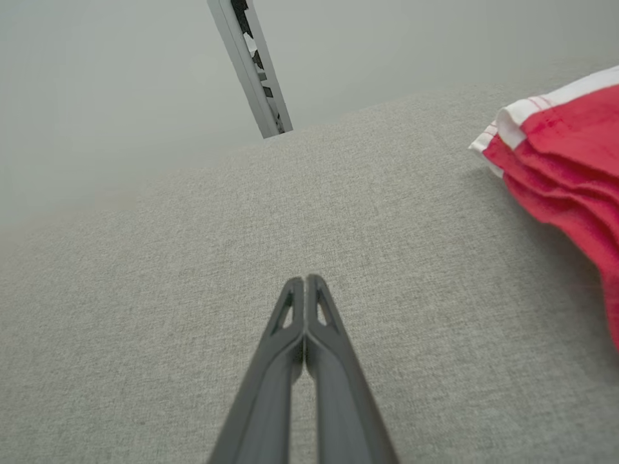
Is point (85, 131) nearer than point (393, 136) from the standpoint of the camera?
No

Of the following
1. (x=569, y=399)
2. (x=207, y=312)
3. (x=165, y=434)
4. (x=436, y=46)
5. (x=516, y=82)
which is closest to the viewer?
(x=569, y=399)

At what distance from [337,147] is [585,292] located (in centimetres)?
21.7

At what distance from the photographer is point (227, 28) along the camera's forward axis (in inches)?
22.38

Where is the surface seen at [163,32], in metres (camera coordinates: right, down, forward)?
(-0.251, -0.341, 0.557)

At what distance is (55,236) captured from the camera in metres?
0.332

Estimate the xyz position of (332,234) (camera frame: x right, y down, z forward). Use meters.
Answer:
(0.014, 0.001, 0.203)

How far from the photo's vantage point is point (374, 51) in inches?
23.76

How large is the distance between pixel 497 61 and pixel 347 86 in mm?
279

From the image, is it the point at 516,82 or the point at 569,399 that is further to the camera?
the point at 516,82

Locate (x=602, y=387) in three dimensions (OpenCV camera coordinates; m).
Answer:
(0.105, 0.056, 0.109)

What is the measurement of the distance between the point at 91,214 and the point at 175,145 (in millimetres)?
366

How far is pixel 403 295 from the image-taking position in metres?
0.157

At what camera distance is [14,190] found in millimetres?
699

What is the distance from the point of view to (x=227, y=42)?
0.580 metres

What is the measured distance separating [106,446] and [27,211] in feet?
2.774

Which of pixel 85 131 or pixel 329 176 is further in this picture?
pixel 85 131

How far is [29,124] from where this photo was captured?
0.620 meters

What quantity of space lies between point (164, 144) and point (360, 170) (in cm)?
55.5

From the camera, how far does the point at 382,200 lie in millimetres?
216

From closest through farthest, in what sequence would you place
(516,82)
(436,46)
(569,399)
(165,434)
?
1. (569,399)
2. (165,434)
3. (516,82)
4. (436,46)

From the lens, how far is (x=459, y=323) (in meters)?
0.140

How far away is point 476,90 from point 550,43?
0.442m
